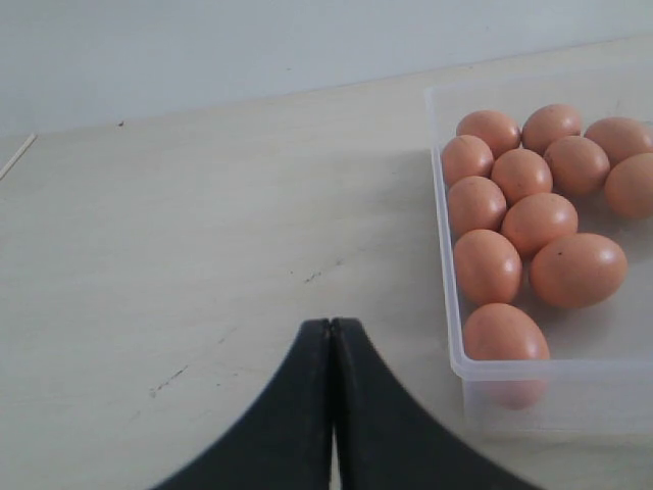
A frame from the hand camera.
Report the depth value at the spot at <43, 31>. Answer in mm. 595
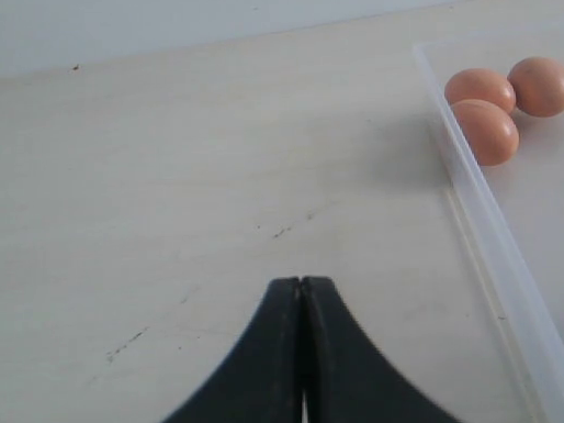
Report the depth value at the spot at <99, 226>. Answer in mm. 408
